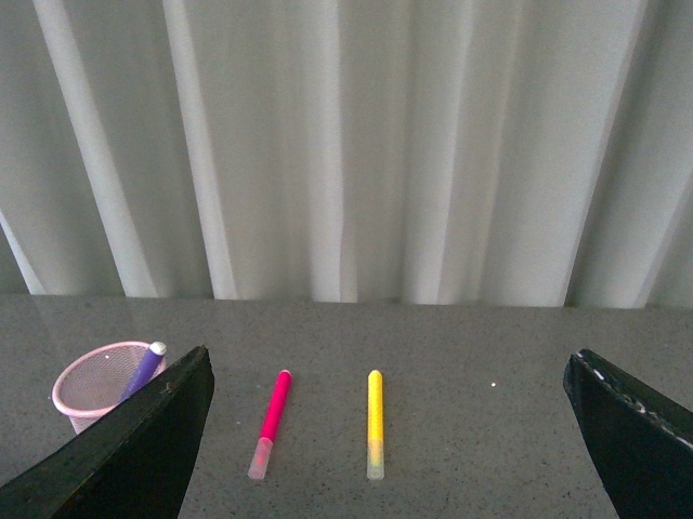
the pink pen near (258, 465) relative offset (hand frame) (centimeters; count right and up and forward as positive)	[-9.2, -29.6, 17.8]
the purple pen near (153, 357) approach-axis distance ahead of gripper (centimeters)	20.5
L/R of the purple pen near (153, 357) w.r.t. gripper	left
